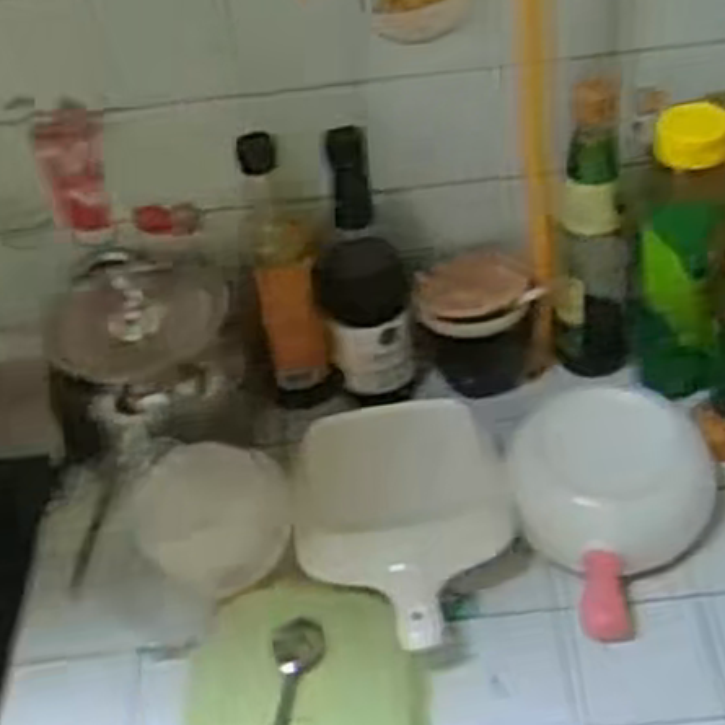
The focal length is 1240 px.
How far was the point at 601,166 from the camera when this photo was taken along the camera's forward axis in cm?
93.1

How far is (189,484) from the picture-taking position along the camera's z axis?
877 mm

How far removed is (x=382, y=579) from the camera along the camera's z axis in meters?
0.871

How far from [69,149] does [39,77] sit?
6.0 centimetres

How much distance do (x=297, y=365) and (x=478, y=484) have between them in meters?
0.199

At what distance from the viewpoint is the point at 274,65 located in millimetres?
935

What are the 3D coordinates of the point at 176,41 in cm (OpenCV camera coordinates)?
(-13.8, -23.8, 92.6)

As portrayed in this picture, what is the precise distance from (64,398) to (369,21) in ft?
1.203

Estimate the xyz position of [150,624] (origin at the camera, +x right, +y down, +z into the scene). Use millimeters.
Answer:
(-147, 182, 859)

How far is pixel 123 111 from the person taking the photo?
968 millimetres

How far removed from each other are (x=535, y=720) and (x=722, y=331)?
344mm

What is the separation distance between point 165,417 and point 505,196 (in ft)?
1.019

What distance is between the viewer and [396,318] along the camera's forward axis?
99.5 cm

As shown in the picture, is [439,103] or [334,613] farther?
[439,103]

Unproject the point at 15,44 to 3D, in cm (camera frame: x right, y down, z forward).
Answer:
(-25.8, -23.6, 92.9)

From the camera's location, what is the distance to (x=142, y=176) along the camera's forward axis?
1.002m

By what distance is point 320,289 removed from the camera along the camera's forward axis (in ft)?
3.242

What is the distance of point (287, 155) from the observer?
0.928 metres

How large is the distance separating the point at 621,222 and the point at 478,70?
0.525 feet
